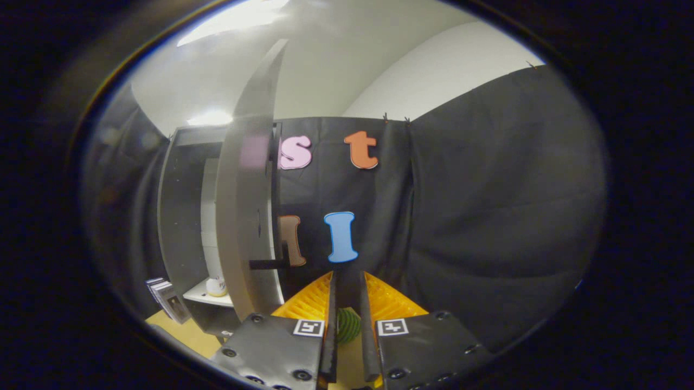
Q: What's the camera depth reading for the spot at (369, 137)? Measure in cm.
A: 95.9
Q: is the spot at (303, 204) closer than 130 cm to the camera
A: Yes
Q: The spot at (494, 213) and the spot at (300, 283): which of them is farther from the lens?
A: spot at (300, 283)
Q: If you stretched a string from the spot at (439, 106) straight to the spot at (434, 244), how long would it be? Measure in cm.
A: 81.4
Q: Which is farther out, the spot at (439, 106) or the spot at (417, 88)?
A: spot at (417, 88)
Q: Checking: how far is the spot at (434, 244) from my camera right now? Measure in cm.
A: 74.8
